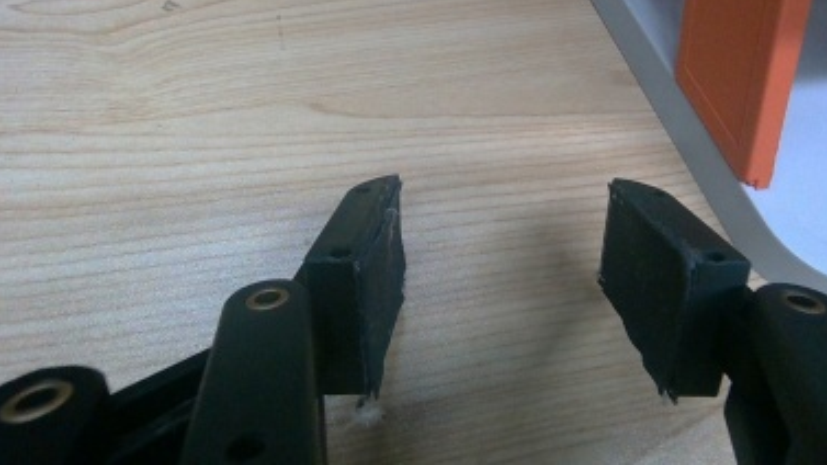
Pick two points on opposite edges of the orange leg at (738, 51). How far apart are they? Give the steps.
Physical size ~ 3.1 cm
Endpoints: (680, 38), (798, 65)
Size in pixels = sqrt((798 - 680)**2 + (65 - 38)**2) = 121 px
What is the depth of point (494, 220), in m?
0.119
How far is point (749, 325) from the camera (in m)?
0.066
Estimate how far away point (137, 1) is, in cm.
14.2
